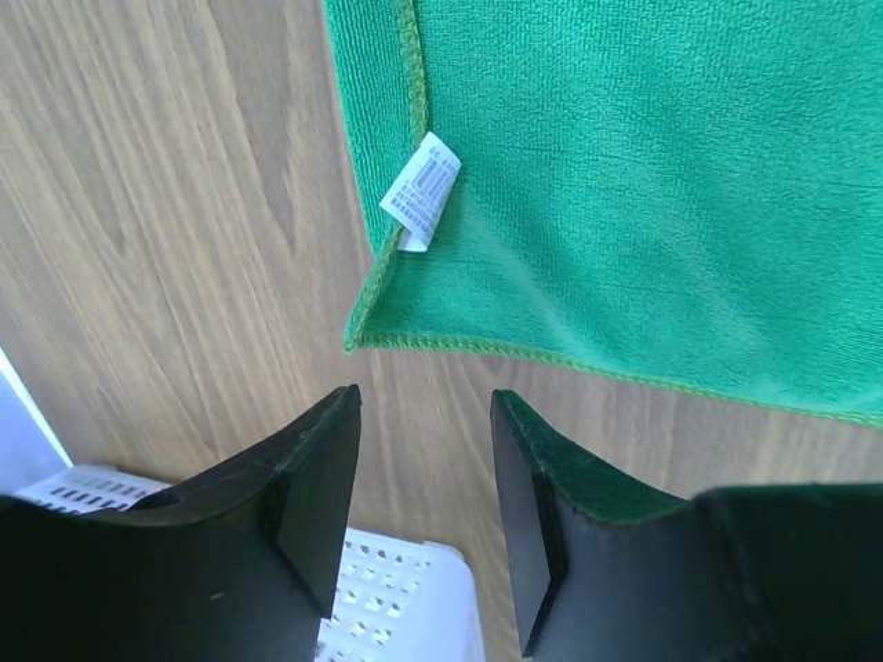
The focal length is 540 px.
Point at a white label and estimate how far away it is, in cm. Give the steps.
Position in the image: (415, 199)
Opposite edges: (393, 182), (445, 202)
Apparent span = sqrt((445 - 393)**2 + (202 - 182)**2) = 56 px
True span ~ 1.6 cm
Depth = focal length * true span / apparent span = 540 * 1.6 / 56 = 15.4 cm
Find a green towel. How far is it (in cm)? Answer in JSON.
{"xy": [664, 217], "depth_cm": 15.0}
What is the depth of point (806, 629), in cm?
2.9
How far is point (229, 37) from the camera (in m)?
0.17
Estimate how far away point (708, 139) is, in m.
0.14
